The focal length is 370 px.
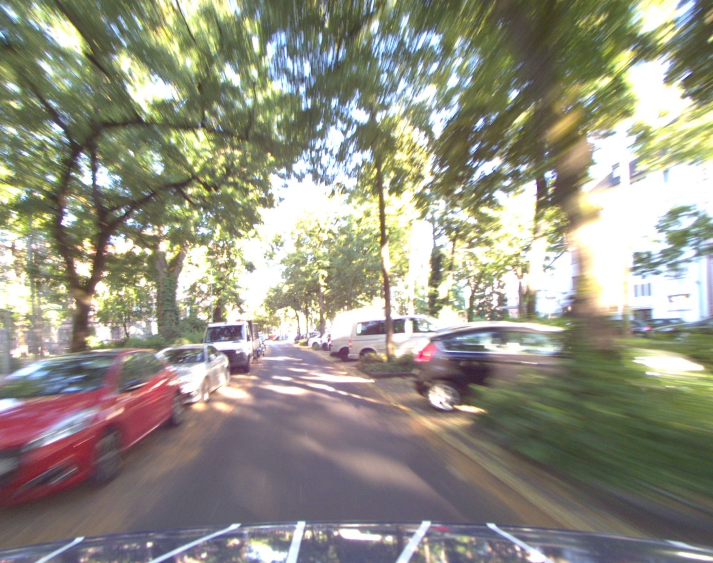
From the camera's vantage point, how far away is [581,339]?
4137mm

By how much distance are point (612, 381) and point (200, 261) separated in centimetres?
3367

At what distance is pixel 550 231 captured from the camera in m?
4.98

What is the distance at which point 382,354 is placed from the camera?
1480 cm

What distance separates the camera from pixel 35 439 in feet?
9.60

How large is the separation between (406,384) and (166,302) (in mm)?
17631

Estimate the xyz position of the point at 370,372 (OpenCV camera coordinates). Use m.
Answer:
(0.41, 3.03, 12.09)

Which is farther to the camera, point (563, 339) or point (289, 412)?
point (289, 412)

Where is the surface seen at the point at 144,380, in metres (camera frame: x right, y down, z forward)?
(-3.20, 1.46, 5.00)

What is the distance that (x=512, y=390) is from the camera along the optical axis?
4.79m

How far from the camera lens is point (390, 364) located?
41.5 ft

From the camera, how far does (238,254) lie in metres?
32.9

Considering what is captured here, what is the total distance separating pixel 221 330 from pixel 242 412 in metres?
8.77

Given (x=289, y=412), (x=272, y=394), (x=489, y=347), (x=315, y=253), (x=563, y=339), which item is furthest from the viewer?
(x=315, y=253)

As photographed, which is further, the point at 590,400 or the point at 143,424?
the point at 143,424

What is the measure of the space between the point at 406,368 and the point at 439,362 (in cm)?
534

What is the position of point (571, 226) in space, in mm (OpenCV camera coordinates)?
(2192, -532, 4389)

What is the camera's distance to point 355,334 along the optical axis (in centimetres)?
1536

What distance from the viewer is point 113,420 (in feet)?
12.3

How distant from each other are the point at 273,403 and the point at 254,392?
2008mm

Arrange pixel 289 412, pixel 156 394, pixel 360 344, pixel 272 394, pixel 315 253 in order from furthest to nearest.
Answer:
pixel 315 253 → pixel 360 344 → pixel 272 394 → pixel 289 412 → pixel 156 394

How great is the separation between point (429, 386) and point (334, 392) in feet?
12.4

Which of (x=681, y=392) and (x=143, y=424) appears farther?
(x=143, y=424)
